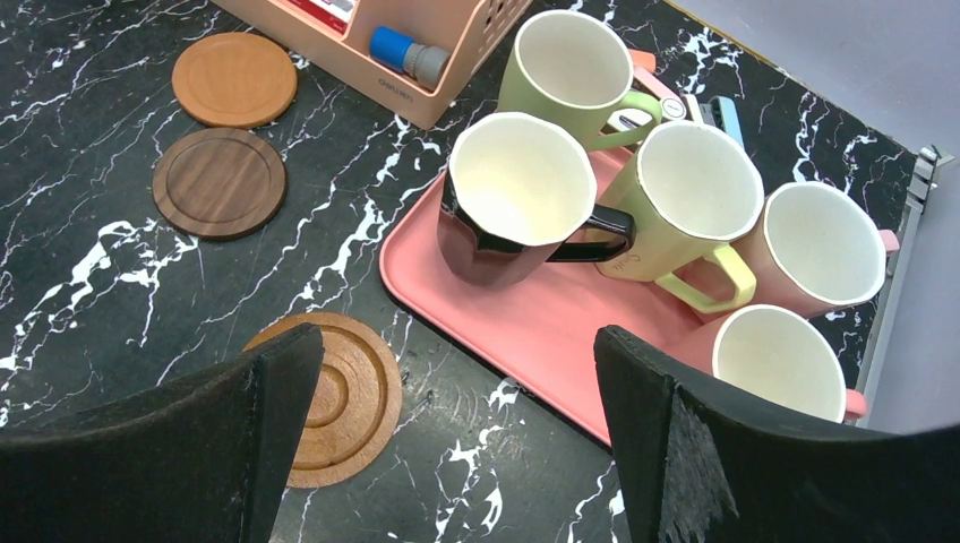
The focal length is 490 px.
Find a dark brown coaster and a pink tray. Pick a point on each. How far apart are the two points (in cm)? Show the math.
Dark brown coaster: pixel (217, 174), depth: about 35.1 cm
Pink tray: pixel (528, 325), depth: about 35.9 cm
Gap in the image plane: about 24.9 cm
Depth gap = 35.9 - 35.1 = 0.8 cm
Straight-line distance = sqrt(gap in the image plane^2 + depth gap^2) = sqrt(24.9^2 + 0.8^2) = 24.9 cm
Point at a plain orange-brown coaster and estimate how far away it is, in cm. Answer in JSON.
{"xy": [234, 72], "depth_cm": 38.1}
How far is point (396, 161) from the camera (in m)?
0.39
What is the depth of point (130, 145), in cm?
35.2
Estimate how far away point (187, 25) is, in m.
0.39
